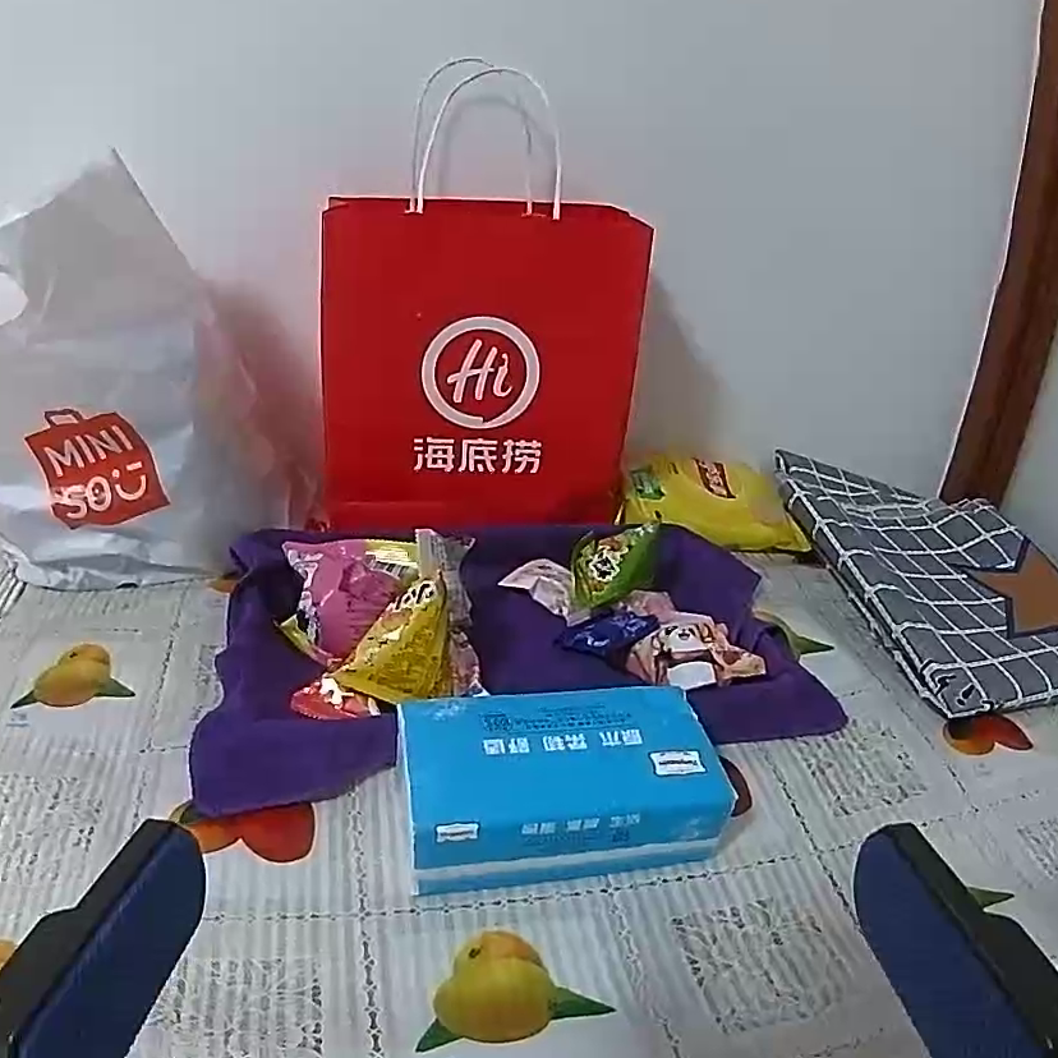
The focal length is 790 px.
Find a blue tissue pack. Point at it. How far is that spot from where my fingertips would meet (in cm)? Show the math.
Where the fingertips would meet: at (527, 809), depth ≈ 13.1 cm
Blue tissue pack: at (525, 787), depth ≈ 35.1 cm
Ahead = object depth − fingertip depth = 35.1 − 13.1 = 22.0 cm
Right of the fingertips ≈ -0.1 cm
Down from the fingertips ≈ 4.8 cm
Distance = √(ahead² + right² + down²) = √(22.0² + (-0.1)² + 4.8²) = 22.5 cm
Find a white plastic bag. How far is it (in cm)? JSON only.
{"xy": [84, 377], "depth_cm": 42.7}
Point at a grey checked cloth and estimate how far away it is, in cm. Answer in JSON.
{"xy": [909, 556], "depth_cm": 66.1}
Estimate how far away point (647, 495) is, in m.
0.647
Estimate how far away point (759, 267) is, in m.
0.643
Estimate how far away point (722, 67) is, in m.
0.527
